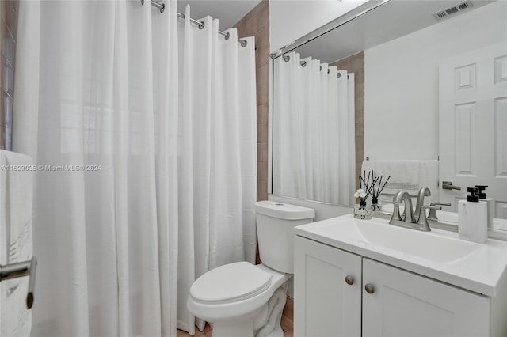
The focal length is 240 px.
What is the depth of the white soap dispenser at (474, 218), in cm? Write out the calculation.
Edges: (472, 187), (473, 242)
True span ~ 19.4 cm
Apparent span = sqrt((473 - 472)**2 + (242 - 187)**2) = 55 px
Depth = focal length * true span / apparent span = 240 * 19.4 / 55 = 84.7 cm
